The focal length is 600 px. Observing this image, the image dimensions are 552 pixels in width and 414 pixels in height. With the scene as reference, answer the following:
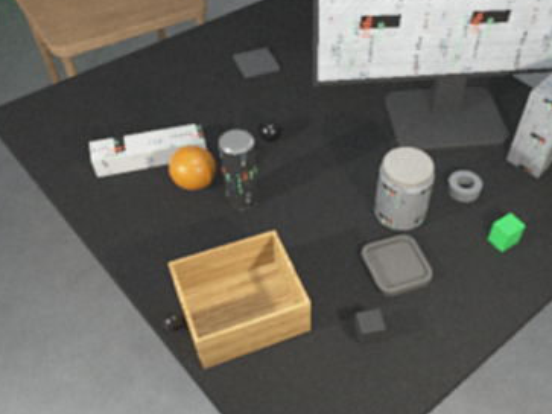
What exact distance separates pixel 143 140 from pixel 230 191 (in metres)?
0.203

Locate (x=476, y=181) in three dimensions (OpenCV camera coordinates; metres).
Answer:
(0.352, -0.045, 1.024)

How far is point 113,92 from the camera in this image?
1.249m

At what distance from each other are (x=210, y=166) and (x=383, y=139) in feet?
1.103

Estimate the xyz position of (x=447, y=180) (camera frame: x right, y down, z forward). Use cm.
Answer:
(30.9, -4.8, 105.5)

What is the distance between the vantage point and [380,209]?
970 millimetres

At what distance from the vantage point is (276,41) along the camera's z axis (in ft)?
4.439

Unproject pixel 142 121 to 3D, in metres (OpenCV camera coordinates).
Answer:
(-0.251, -0.161, 1.188)

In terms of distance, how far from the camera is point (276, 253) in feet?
3.011

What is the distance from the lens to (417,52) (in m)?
1.043

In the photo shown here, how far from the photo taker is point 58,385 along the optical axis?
1.486 metres

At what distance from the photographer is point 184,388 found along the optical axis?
1.460 metres

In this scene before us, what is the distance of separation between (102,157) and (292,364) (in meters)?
0.500

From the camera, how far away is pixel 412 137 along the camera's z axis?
1118mm

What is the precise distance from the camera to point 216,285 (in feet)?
3.022

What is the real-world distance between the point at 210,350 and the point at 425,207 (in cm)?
41.2
